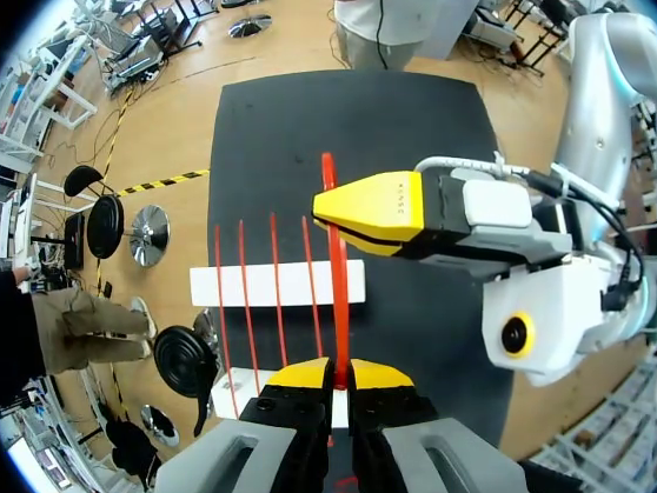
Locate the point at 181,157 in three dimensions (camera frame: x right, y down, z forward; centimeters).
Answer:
(-93.5, -56.8, 131.4)

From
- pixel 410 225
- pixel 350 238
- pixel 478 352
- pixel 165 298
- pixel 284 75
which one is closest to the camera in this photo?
pixel 410 225

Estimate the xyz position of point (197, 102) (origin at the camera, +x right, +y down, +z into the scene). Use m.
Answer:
(-0.923, -0.995, 1.346)

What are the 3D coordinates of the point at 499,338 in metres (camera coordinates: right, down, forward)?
(0.106, 0.057, 0.121)

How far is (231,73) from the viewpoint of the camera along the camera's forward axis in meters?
1.357

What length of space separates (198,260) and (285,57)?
145.6 centimetres

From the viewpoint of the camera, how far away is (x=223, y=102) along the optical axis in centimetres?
50.5

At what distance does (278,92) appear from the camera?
0.504 m

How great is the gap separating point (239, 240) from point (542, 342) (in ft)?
1.594

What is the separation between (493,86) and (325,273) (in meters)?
2.070

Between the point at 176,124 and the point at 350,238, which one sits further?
the point at 176,124

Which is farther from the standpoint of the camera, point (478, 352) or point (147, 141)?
point (147, 141)

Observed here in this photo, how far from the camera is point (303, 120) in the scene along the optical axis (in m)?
0.495

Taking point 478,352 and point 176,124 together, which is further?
point 176,124

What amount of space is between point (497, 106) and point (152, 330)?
9.252 ft

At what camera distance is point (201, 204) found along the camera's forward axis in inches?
50.58

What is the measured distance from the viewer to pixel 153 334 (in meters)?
1.223

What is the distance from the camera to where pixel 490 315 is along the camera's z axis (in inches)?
5.35

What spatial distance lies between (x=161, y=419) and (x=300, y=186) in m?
1.910

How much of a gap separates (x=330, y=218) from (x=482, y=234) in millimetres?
66

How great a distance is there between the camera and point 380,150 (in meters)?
0.486

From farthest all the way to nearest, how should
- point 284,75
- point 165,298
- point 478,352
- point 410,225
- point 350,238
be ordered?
point 165,298 > point 284,75 > point 478,352 > point 350,238 > point 410,225

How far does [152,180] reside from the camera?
1310mm
